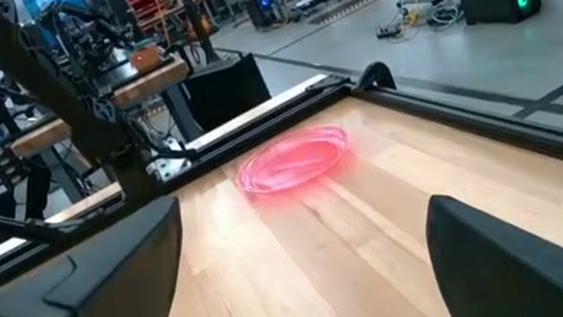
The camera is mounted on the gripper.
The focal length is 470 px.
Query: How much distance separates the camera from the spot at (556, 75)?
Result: roughly 2385 mm
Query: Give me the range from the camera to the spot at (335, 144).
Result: roughly 634 mm
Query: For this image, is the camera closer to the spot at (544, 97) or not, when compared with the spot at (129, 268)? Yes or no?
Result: no
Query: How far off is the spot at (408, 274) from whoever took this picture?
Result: roughly 373 mm
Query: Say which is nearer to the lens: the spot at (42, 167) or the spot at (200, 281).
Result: the spot at (200, 281)
